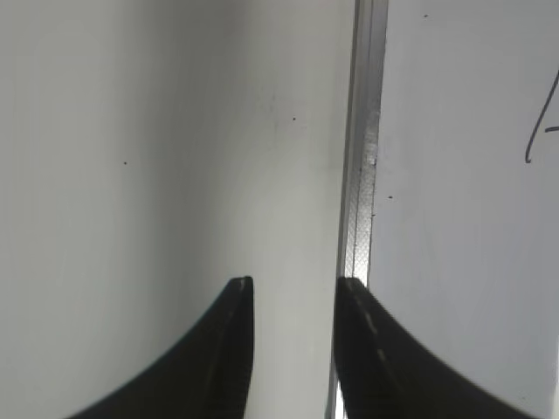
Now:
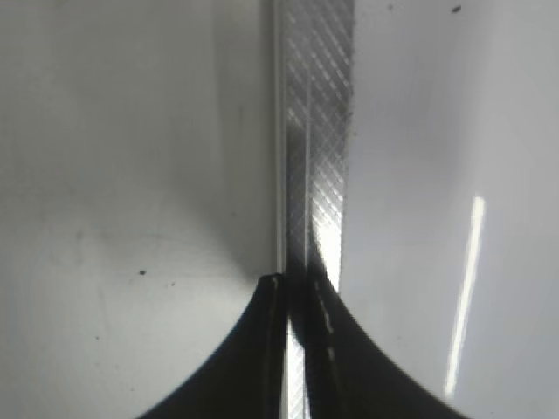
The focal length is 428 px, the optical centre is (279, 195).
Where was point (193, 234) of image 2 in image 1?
[318, 101]
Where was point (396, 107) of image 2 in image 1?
[404, 54]
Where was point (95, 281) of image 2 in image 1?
[277, 117]
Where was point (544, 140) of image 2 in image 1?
[470, 76]
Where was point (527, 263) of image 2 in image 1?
[470, 137]
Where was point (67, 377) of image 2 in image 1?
[254, 164]
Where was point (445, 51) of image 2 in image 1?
[423, 35]
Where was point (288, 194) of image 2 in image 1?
[359, 84]
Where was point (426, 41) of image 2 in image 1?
[415, 30]
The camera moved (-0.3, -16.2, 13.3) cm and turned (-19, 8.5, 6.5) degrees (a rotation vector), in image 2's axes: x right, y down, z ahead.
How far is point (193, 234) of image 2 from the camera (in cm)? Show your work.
In image 1: (318, 101)
Lens distortion: small
Without the rotation = (318, 101) rotated by (19, -8.5, -6.5) degrees = (234, -67)
Shift in y = -67 - 234 = -301 px
Pixels from centre = -67 - 195 = -262 px
Depth = (focal length · move down - pixels from centre · move ahead) / shift = (428 · (-16.2) - (-262) · 13.3) / (-301) = (-6933.6 - (-3484.6)) / (-301) = -3449 / (-301) = 11.5 cm
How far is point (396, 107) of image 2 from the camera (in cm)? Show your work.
In image 1: (404, 54)
Lens distortion: small
Without the rotation = (404, 54) rotated by (19, -8.5, -6.5) degrees = (326, -135)
Shift in y = -135 - 107 = -242 px
Pixels from centre = -135 - 195 = -330 px
Depth = (focal length · move down - pixels from centre · move ahead) / shift = (428 · (-16.2) - (-330) · 13.3) / (-242) = (-6933.6 - (-4389)) / (-242) = -2544.6 / (-242) = 10.5 cm
